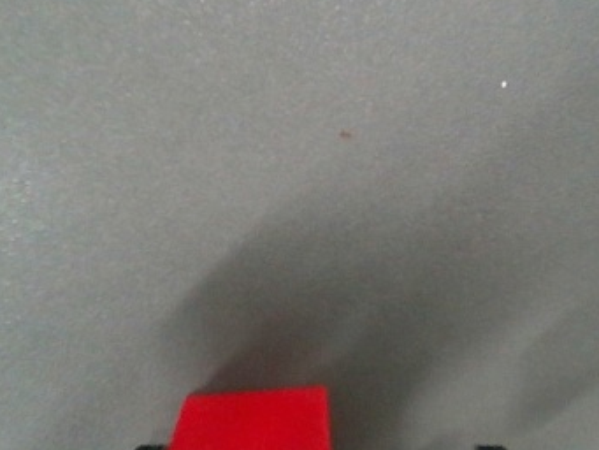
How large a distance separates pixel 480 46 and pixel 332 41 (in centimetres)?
3.2

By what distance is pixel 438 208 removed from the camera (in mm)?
152

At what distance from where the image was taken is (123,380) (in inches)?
6.21

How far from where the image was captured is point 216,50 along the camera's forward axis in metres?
0.144

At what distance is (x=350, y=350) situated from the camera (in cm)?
15.8

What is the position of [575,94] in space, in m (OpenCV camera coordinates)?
(0.062, -0.029, 0.148)

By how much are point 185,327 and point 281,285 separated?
2.4 centimetres

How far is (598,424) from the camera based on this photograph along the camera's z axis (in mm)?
164

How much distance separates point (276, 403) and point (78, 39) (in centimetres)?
8.8

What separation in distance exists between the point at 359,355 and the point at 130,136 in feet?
0.232

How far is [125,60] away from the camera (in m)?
0.144

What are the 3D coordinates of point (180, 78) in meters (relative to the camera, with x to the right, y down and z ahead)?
(-0.025, -0.031, 0.145)

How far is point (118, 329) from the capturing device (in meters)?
0.155

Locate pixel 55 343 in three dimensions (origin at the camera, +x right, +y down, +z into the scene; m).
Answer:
(-0.054, 0.027, 0.155)

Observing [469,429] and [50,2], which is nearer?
[50,2]

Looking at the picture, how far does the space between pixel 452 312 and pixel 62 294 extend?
8.8 cm

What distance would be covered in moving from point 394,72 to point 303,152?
0.085ft

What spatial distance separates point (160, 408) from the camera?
159mm

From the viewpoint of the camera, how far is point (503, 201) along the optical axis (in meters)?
0.152
